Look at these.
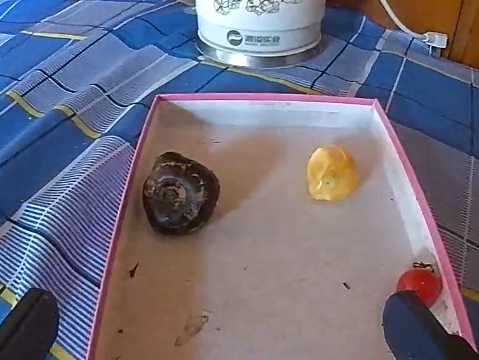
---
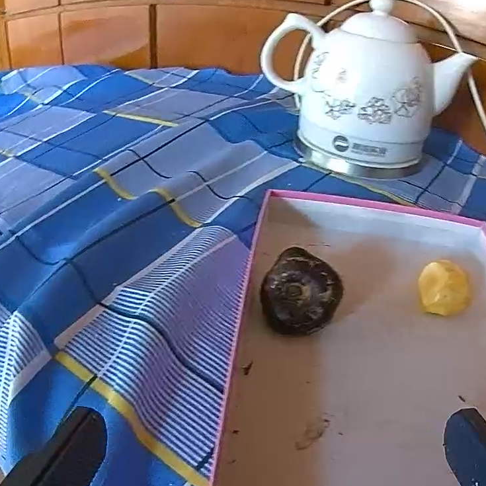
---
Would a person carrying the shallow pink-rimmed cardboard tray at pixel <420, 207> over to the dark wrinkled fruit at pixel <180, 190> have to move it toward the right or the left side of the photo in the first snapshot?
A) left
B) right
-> A) left
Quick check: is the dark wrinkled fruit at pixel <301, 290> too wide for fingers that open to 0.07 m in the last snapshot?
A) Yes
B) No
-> B) No
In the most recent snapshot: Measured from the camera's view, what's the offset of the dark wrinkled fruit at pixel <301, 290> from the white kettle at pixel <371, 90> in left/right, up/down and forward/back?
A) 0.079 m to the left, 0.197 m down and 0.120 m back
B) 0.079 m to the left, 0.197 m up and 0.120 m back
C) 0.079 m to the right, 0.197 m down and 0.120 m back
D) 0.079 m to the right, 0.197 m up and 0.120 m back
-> A) 0.079 m to the left, 0.197 m down and 0.120 m back
